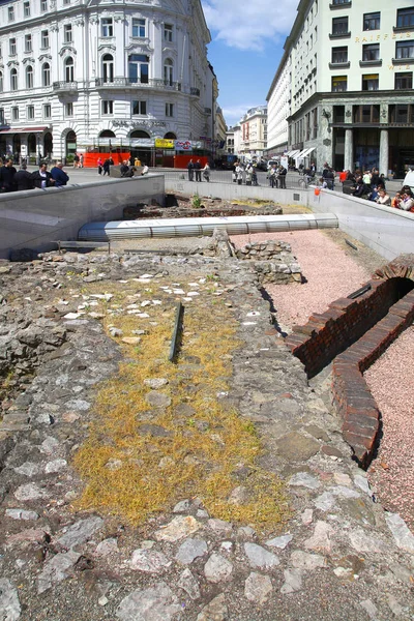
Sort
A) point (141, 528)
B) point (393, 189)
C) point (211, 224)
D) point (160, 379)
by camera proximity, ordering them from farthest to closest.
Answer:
point (393, 189), point (211, 224), point (160, 379), point (141, 528)

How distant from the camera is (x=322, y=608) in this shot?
280 centimetres

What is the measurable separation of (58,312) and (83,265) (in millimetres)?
3650

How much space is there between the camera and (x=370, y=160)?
161 ft

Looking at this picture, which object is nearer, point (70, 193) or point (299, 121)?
point (70, 193)

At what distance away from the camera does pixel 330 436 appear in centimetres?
450

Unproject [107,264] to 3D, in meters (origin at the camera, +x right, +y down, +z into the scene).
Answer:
(-2.01, -0.93, 11.28)

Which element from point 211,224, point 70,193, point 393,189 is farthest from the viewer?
point 393,189

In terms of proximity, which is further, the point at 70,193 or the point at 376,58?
the point at 376,58

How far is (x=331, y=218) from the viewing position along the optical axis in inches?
874

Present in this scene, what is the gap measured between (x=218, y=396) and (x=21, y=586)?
8.68 feet

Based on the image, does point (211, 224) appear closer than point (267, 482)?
No

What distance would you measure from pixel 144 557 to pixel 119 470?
0.90m

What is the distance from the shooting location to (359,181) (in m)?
24.1

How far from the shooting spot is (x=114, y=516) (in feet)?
11.4

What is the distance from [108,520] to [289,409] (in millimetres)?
2071

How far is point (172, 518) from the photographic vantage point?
3498 millimetres

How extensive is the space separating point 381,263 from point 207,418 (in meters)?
11.9

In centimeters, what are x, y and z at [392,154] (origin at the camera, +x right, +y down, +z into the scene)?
(1605, -1346, 4841)

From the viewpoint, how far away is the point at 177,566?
3.10 m

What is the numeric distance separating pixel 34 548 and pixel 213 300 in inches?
231

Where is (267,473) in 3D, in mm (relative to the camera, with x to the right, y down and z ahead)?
(430, 1157, 3977)

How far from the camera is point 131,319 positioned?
24.9 feet
